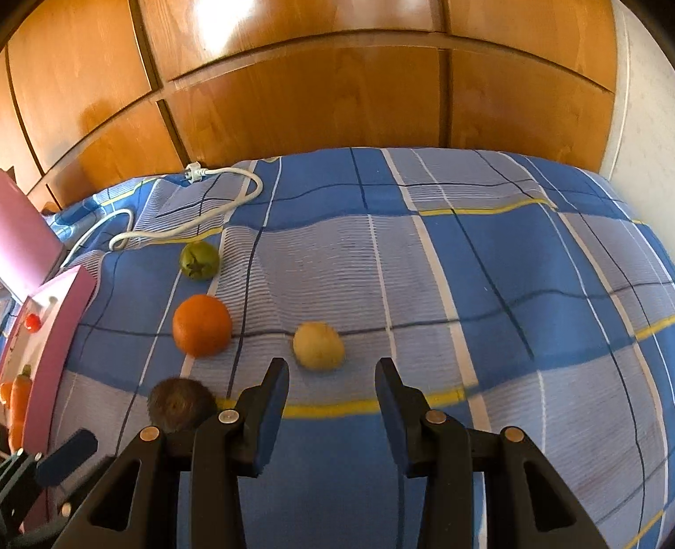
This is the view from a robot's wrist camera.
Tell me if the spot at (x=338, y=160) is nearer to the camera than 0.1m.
No
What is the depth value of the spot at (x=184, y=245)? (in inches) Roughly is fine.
9in
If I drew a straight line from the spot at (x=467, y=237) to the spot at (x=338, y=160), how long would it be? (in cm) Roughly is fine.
18cm
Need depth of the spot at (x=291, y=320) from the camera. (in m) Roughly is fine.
0.17m
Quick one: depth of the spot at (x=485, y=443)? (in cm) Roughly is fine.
6cm
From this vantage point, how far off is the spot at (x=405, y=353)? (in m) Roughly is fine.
0.14m
